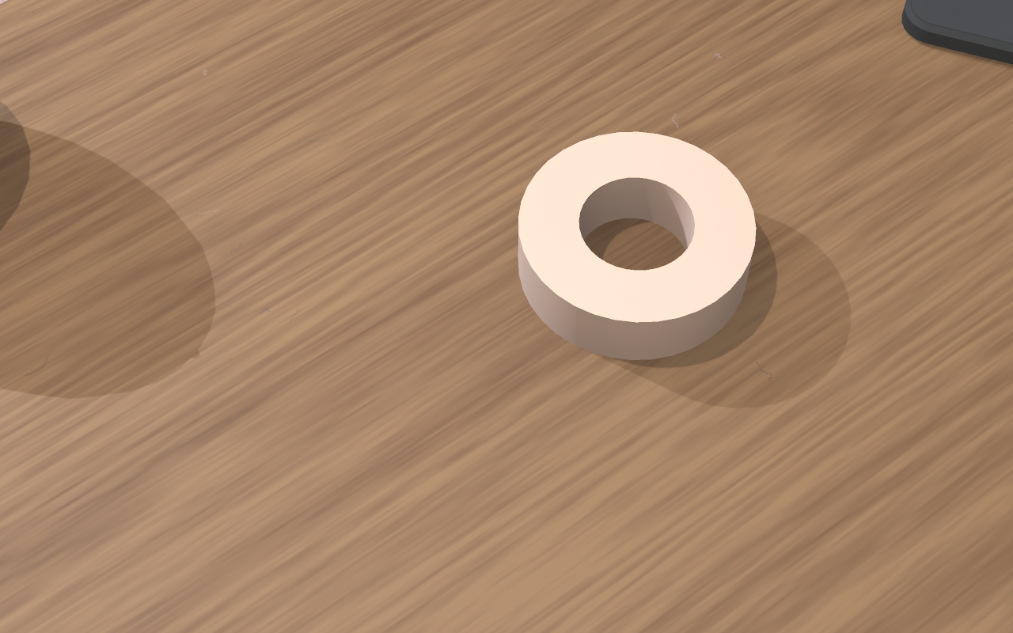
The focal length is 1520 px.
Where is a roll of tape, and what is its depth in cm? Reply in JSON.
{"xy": [626, 297], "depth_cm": 40.8}
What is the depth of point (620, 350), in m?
0.416
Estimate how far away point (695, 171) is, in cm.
43.1
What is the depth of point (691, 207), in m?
0.424
